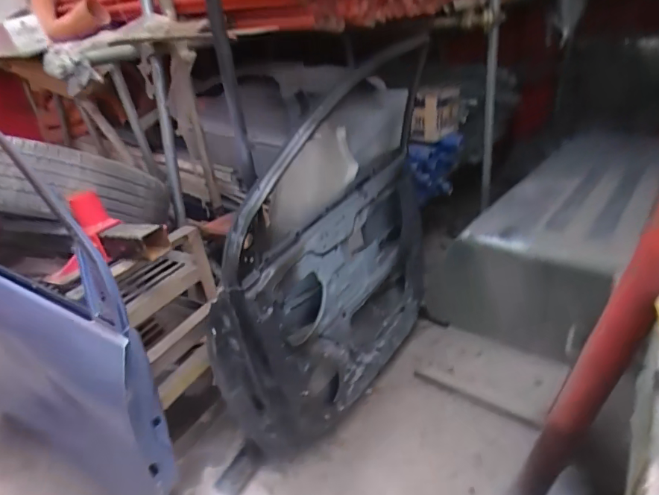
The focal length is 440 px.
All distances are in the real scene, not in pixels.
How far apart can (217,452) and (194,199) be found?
118.7 cm

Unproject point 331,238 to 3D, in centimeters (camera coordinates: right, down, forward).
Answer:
(0.6, -2.8, 130.7)

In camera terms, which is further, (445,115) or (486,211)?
(445,115)

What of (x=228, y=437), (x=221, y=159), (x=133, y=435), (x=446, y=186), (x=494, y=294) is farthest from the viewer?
(x=446, y=186)

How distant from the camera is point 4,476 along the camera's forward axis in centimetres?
139.5

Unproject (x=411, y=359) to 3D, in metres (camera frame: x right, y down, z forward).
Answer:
(0.305, 0.416, 1.639)

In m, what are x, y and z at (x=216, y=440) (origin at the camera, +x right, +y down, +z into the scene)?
(-0.358, 0.610, 1.401)

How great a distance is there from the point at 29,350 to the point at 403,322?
46.73 inches

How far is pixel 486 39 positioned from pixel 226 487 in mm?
2008

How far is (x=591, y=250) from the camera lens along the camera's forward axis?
1417 millimetres

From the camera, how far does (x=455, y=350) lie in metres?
1.606

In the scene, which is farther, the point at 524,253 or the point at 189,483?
the point at 524,253

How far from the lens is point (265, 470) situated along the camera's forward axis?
1.296 m

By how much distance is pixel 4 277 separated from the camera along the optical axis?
1155 mm

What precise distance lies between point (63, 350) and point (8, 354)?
0.300 metres

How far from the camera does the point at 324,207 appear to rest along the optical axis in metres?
1.438

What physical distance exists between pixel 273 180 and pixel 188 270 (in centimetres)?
52.7

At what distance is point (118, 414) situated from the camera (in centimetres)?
105.3

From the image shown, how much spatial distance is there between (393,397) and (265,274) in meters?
0.703

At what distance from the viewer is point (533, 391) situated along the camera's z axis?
4.732 feet

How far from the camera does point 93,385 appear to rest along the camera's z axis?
1.076 metres

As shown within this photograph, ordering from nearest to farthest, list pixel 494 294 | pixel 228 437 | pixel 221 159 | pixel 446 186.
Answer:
pixel 228 437 < pixel 494 294 < pixel 221 159 < pixel 446 186

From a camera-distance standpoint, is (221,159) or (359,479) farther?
(221,159)
